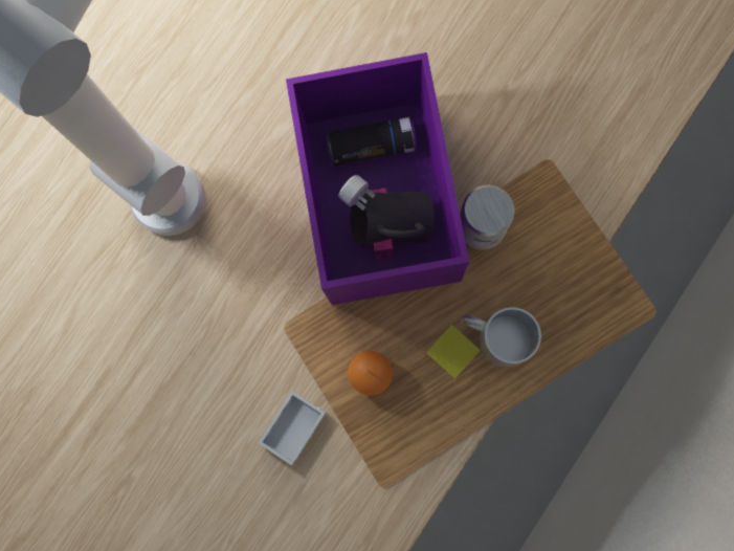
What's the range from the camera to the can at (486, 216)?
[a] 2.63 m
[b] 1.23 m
[b] 1.23 m
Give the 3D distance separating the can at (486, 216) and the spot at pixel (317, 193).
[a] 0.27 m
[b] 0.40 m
[a] 0.27 m
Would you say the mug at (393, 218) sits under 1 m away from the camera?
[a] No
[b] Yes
[a] No
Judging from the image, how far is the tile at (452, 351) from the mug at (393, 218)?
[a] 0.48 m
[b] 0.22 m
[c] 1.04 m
[b] 0.22 m
